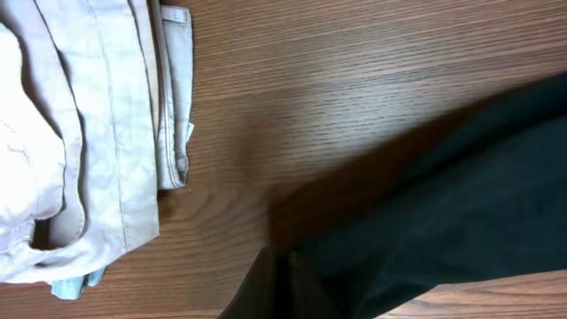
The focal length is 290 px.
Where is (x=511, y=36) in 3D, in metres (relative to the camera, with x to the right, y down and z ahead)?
(0.198, -0.108, 0.248)

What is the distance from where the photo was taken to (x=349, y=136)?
26.9 cm

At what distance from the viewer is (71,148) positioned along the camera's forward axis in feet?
0.70

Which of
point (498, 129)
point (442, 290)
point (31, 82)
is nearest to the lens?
point (31, 82)

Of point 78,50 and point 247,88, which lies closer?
point 78,50

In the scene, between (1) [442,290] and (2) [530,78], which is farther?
(1) [442,290]

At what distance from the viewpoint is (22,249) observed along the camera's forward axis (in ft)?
0.62

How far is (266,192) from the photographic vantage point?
28.1 cm

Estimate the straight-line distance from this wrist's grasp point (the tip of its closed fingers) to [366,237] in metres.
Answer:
0.17

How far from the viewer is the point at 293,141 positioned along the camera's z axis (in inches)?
10.79

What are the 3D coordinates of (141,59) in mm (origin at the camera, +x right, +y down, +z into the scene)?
(-108, -76, 216)

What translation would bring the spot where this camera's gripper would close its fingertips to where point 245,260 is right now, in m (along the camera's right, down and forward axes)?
(-0.038, 0.068, 0.195)

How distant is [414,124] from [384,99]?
1.39 inches

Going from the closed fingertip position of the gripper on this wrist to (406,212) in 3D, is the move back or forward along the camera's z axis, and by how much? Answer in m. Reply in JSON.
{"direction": "forward", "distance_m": 0.150}

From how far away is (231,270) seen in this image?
29.2 centimetres

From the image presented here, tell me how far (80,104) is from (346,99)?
0.22 metres

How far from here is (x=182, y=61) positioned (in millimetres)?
264

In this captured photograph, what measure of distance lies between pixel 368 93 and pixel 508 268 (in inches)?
8.01

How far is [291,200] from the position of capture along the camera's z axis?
0.28 meters

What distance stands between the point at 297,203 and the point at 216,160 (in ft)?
0.29

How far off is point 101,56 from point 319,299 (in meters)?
0.23

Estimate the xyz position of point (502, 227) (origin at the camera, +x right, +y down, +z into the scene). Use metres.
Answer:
(0.194, 0.060, 0.253)

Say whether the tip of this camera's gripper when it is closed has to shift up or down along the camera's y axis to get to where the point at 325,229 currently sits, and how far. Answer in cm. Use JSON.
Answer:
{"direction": "down", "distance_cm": 3.2}

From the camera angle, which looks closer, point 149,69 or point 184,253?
point 149,69

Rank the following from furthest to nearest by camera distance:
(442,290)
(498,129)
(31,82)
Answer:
(442,290) → (498,129) → (31,82)

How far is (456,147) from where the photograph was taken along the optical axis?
0.25 m

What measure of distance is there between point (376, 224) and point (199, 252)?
17.7cm
